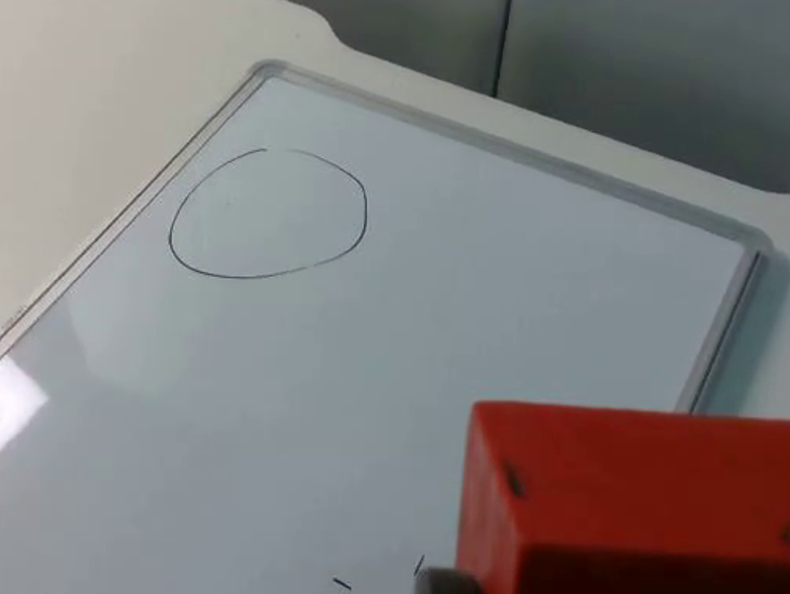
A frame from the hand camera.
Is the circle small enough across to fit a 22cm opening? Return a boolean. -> True
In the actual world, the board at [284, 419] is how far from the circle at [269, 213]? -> Going straight from the board to the circle covers 16.7cm.
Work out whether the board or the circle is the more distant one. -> Looking at the board and the circle, the one further back is the circle.
